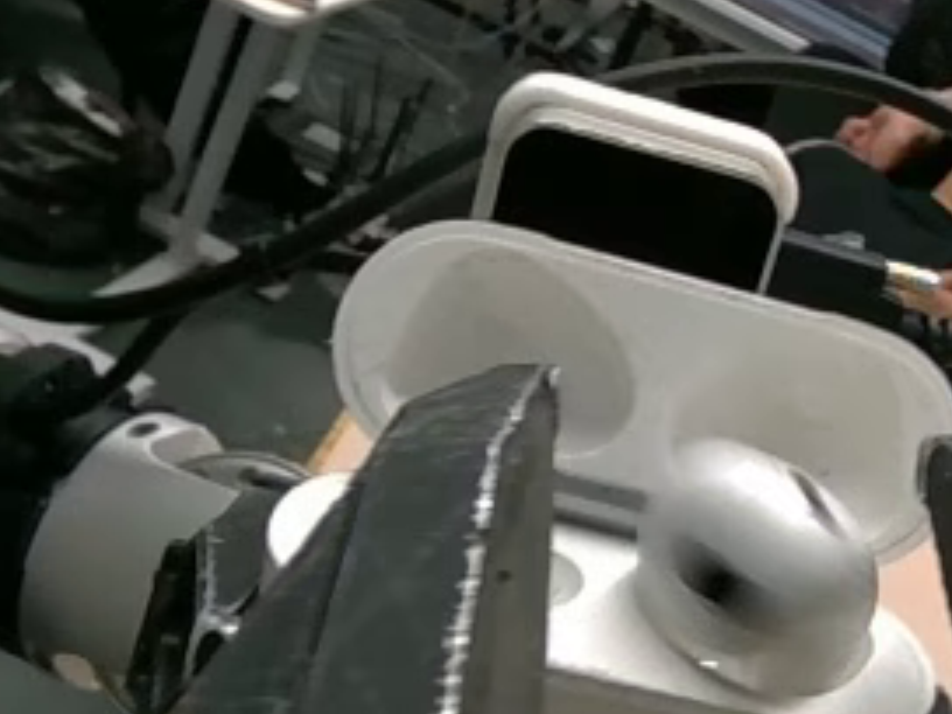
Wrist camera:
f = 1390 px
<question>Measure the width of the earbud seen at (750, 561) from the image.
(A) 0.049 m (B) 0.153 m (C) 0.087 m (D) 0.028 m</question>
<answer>(D) 0.028 m</answer>
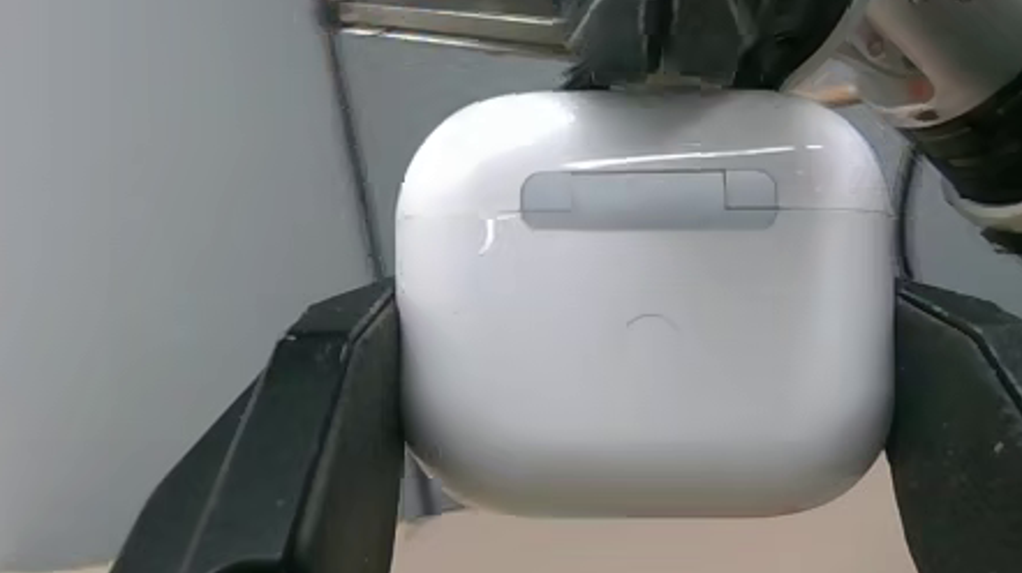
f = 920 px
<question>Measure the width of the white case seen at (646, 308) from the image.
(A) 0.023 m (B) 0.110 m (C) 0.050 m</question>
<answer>(C) 0.050 m</answer>
